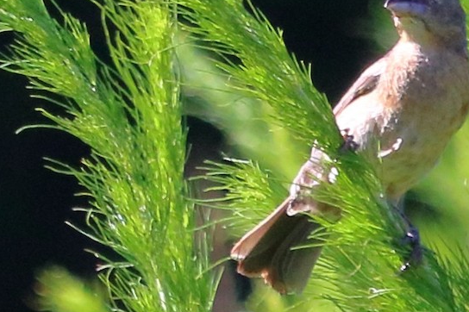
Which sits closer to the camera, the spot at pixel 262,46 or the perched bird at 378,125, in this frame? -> the spot at pixel 262,46
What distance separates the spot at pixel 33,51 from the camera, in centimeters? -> 56.6 cm
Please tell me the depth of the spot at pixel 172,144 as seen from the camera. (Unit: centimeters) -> 57.8 cm
